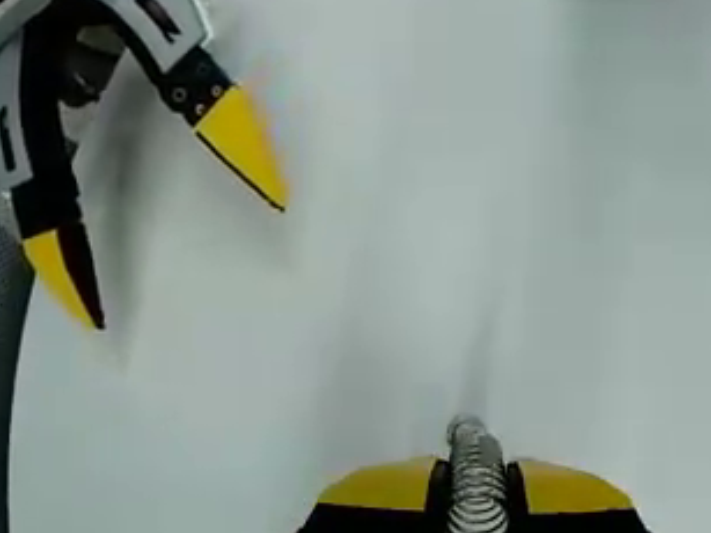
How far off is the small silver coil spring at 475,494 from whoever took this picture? about 10.0 cm
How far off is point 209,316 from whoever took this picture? about 22.4 cm
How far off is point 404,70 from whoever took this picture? about 24.6 cm
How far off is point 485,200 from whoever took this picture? about 22.2 cm
